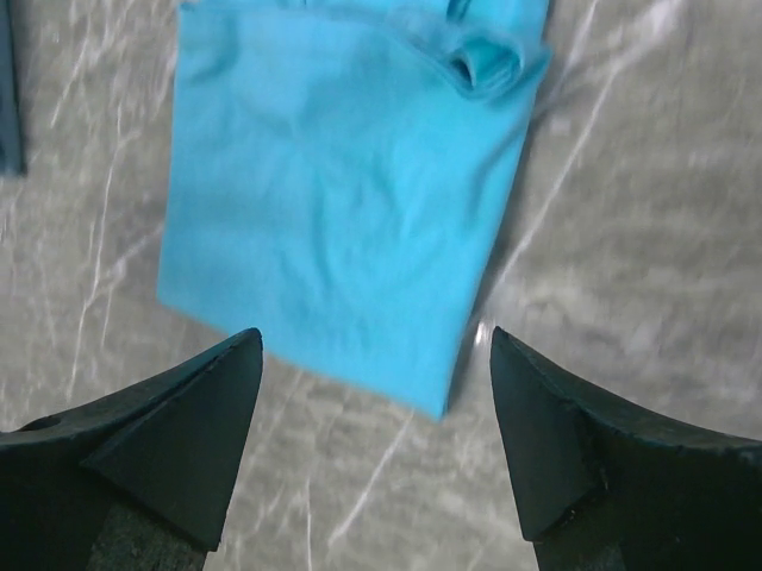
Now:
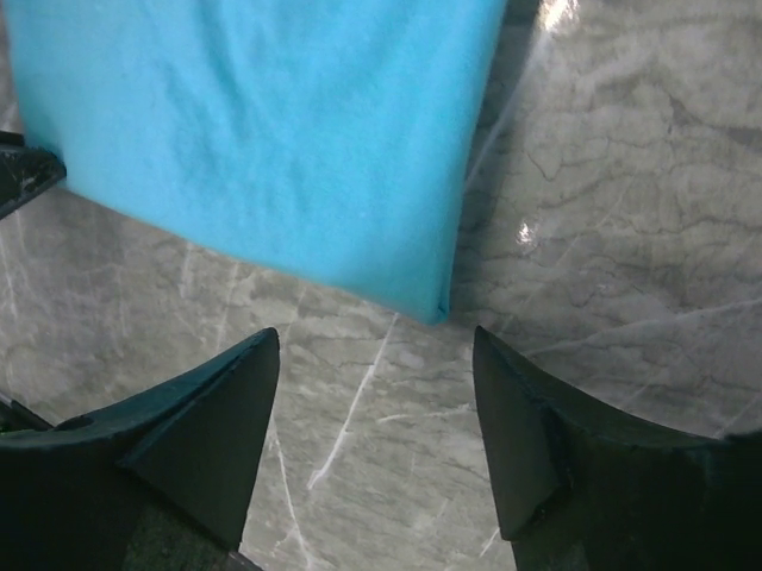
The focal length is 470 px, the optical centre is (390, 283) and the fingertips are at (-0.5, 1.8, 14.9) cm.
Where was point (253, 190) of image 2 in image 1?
[331, 332]
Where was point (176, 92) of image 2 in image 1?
[287, 270]
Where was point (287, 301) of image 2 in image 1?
[335, 401]
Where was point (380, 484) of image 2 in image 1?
[388, 537]
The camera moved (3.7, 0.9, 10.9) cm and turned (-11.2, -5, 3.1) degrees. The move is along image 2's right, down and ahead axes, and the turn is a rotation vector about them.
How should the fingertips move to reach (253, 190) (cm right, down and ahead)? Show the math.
In image 1: (331, 332)
Lens distortion: small
Without the rotation = (331, 332) rotated by (11.2, 5, -3.1) degrees = (373, 242)
Parallax in x = 373 - 253 = 120 px
Pixels from centre = 373 - 390 = -17 px
Depth = (focal length * move right - pixels from centre * move ahead) / parallax = (470 * 3.7 - (-17) * 10.9) / 120 = (1739 - (-185.3)) / 120 = 1924.3 / 120 = 16.0 cm
Right of the camera = (x - centre x) * depth / focal length = (253 - 390) * 16.0 / 470 = -4.7 cm
Down from the camera = (y - centre y) * depth / focal length = (190 - 283) * 16.0 / 470 = -3.2 cm
From the fingertips = (right, down, depth) - fingertips = (-4.7, -3.2, 16.0) - (-0.5, 1.8, 14.9) = (-4.2, -5.0, 1.1) cm
If I closed now, would that point be between the fingertips? no
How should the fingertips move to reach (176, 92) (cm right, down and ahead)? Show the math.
In image 1: (287, 270)
Lens distortion: small
Without the rotation = (287, 270) rotated by (11.2, 5, -3.1) degrees = (324, 182)
Parallax in x = 324 - 176 = 148 px
Pixels from centre = 324 - 390 = -66 px
Depth = (focal length * move right - pixels from centre * move ahead) / parallax = (470 * 3.7 - (-66) * 10.9) / 148 = (1739 - (-719.4)) / 148 = 2458.4 / 148 = 16.6 cm
Right of the camera = (x - centre x) * depth / focal length = (176 - 390) * 16.6 / 470 = -7.6 cm
Down from the camera = (y - centre y) * depth / focal length = (92 - 283) * 16.6 / 470 = -6.7 cm
From the fingertips = (right, down, depth) - fingertips = (-7.6, -6.7, 16.6) - (-0.5, 1.8, 14.9) = (-7.1, -8.5, 1.7) cm
If I closed now, would that point be between the fingertips? no
